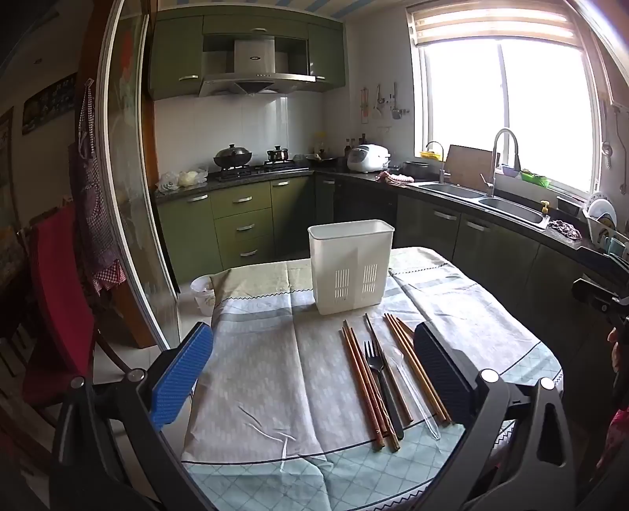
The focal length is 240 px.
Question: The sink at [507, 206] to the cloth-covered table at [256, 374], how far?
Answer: ~140.7 centimeters.

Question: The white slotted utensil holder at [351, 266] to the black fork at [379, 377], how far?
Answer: ~18.7 centimeters.

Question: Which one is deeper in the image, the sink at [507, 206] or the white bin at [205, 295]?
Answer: The white bin.

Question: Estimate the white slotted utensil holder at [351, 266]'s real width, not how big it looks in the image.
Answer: ~14.0 centimeters.

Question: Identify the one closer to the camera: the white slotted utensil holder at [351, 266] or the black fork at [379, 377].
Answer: The black fork.

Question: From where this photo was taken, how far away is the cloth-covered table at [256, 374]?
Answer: ~32.4 centimeters.

